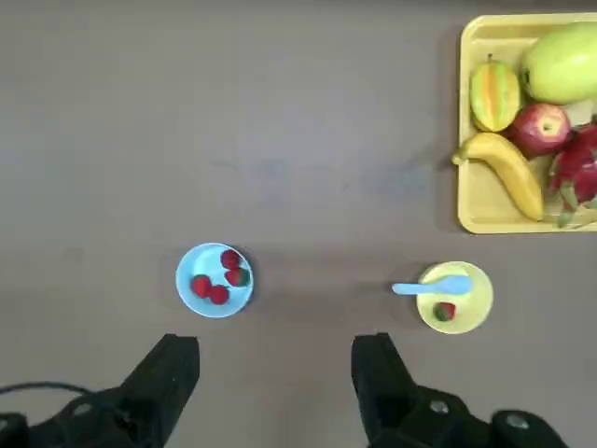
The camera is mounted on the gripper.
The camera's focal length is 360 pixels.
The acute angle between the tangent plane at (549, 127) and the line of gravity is 83°.
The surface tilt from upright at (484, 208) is 88°.
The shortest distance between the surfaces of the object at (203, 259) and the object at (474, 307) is 26.3 cm.
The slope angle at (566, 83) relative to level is 47°.
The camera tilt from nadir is 5°.
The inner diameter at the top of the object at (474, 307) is 10.7 cm.
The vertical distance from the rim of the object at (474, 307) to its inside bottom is 4.2 cm.
